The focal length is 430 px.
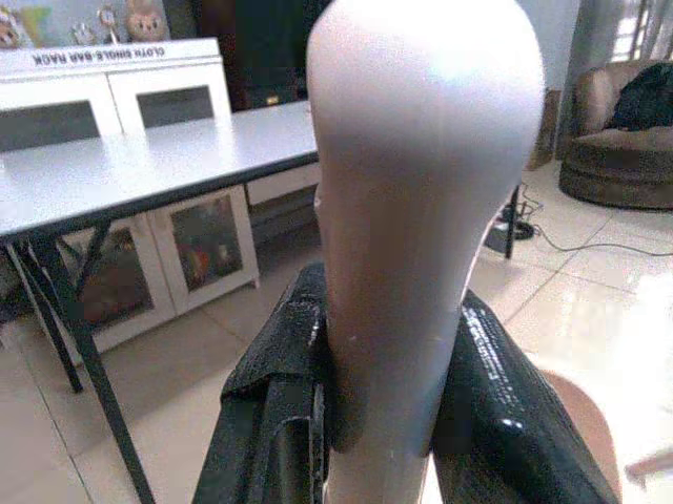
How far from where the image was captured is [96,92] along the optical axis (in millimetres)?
1094

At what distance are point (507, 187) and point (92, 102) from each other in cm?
127.8

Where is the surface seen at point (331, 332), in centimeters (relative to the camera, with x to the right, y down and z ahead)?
(-0.1, 1.2, 6.5)

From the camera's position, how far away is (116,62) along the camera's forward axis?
1.105 meters

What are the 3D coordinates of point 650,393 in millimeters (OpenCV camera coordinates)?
(727, 330, 989)

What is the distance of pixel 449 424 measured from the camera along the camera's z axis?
0.066 metres

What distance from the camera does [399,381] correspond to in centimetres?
6.3

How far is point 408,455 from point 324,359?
0.082 ft

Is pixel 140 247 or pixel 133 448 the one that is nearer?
pixel 133 448

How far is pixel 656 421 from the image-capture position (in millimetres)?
924

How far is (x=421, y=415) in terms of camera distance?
0.068 m

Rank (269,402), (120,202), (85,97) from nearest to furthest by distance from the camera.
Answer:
(269,402) < (120,202) < (85,97)

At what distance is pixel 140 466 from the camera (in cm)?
75.2

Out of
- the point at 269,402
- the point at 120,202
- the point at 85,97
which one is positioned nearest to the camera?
the point at 269,402

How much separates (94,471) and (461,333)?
110.9 centimetres

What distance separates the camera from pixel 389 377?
62 millimetres

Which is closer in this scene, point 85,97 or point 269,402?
point 269,402

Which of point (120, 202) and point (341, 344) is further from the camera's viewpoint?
point (120, 202)

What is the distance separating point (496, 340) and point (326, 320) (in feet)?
0.089

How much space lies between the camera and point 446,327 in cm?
6.0

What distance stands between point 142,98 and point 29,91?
25.6 centimetres

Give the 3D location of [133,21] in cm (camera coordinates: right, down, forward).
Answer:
(-65.8, -73.9, 136.2)
